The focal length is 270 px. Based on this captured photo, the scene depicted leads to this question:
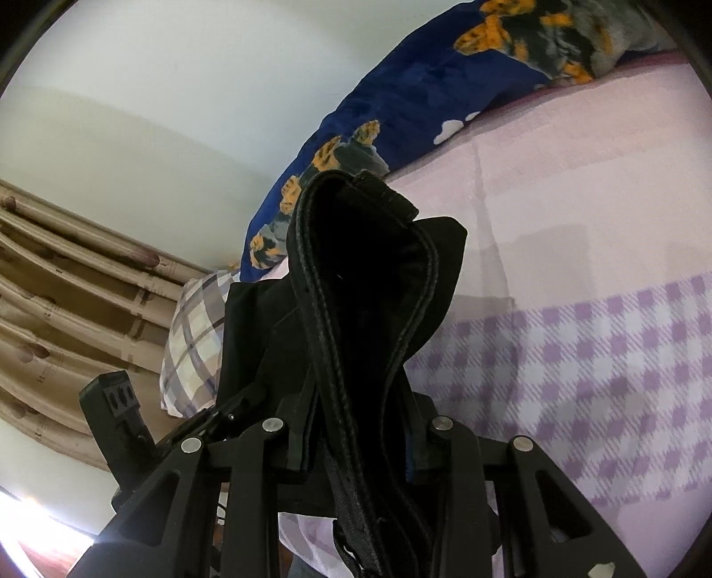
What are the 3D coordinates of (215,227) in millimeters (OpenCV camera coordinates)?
(-438, -233, 764)

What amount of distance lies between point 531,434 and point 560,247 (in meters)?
0.14

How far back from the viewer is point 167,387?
716 millimetres

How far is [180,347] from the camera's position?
72.8 cm

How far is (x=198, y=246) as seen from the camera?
881mm

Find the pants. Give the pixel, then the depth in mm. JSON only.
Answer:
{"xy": [369, 276], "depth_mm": 112}

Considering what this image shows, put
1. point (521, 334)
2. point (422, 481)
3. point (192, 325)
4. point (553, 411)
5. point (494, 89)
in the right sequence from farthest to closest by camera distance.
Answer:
point (192, 325)
point (494, 89)
point (521, 334)
point (553, 411)
point (422, 481)

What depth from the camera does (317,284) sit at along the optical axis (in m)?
0.08

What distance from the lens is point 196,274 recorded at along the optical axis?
1035mm

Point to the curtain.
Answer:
(66,285)

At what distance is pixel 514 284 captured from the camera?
0.618 ft

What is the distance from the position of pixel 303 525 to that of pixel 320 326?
337 millimetres

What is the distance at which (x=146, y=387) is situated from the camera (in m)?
0.87

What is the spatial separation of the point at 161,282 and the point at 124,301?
18.6 cm

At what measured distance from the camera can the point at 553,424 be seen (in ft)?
0.43

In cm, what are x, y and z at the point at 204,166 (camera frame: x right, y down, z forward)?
(-35.7, -32.1, 52.5)

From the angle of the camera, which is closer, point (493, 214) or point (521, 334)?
point (521, 334)

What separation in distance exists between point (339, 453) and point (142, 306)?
3.840 ft

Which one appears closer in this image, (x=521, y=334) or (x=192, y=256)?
(x=521, y=334)
